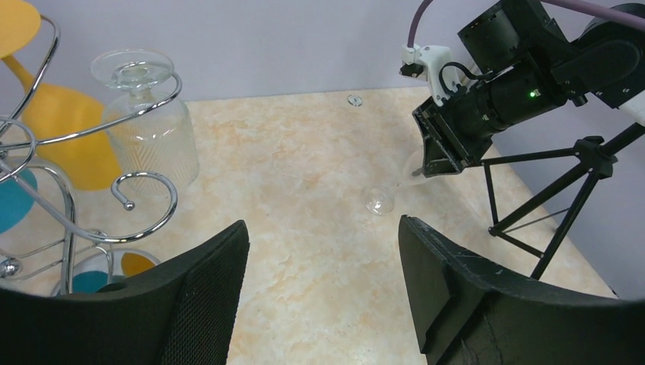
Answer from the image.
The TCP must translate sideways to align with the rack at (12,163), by 20.2 centimeters to the left.
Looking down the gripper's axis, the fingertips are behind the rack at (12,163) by 6.2 centimeters.
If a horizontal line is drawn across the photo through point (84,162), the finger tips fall below it.
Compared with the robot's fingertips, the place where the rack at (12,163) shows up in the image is higher.
